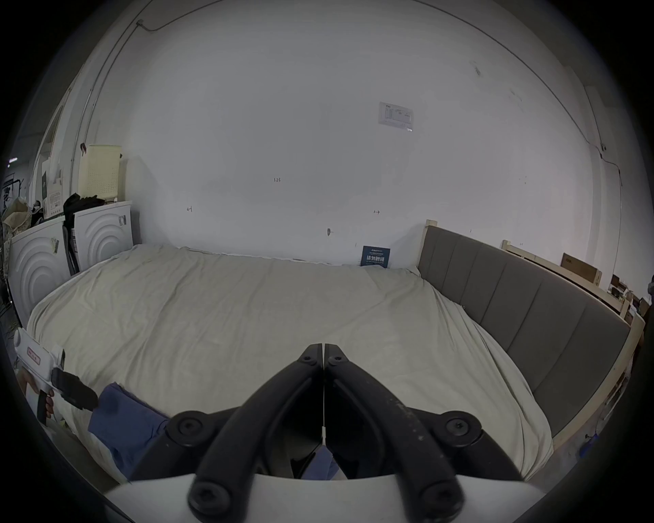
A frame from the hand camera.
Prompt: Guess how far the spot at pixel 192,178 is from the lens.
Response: 1035 mm

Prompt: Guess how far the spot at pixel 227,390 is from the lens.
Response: 304 mm

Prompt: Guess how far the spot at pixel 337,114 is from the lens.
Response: 935 mm

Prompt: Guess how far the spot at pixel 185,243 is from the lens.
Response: 1173 mm

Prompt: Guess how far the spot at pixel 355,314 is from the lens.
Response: 620 mm

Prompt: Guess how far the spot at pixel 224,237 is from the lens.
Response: 1163 mm

